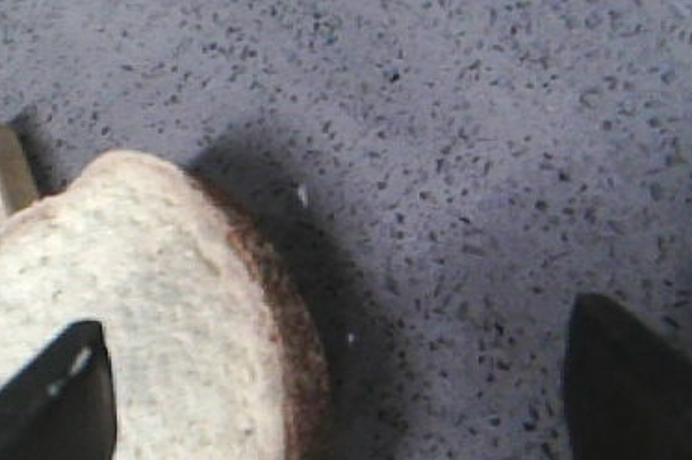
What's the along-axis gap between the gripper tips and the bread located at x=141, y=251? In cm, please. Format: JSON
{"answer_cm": 7.6}
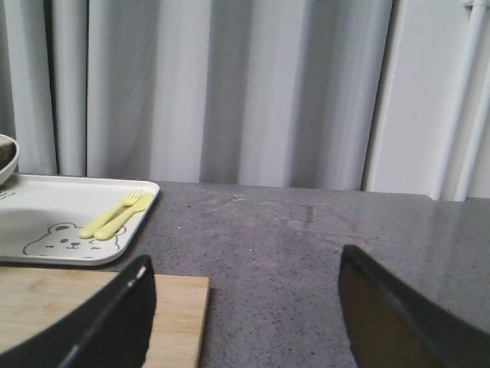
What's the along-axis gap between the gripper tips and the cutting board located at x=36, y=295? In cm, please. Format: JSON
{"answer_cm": 20.7}
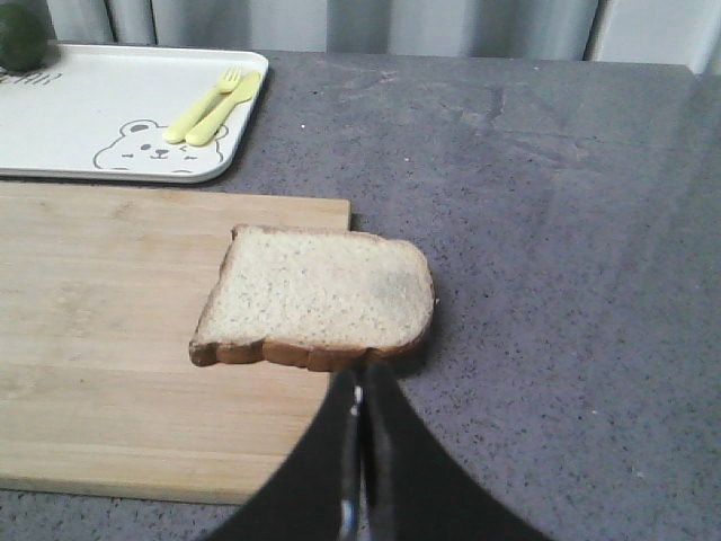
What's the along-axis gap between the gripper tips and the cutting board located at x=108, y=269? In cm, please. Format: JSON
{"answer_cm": 25.1}
